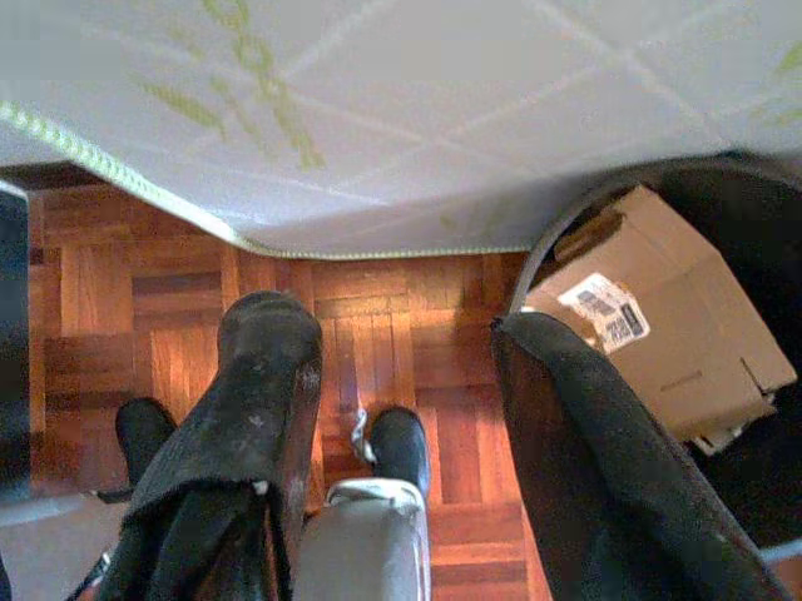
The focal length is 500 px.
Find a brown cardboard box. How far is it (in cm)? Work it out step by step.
Location: (658, 313)
Edges: (570, 236), (770, 402)
Apparent size = √((770 - 570)² + (402 - 236)²) = 260 px
Real size ≈ 20.3 cm
Distance from the camera = focal length · real size / apparent size = 500 · 20.3 / 260 = 39.0 cm
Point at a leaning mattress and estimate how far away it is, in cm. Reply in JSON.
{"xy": [414, 113], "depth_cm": 24.0}
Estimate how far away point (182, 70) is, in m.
0.197
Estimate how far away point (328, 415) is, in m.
0.636
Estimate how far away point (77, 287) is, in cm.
65.5
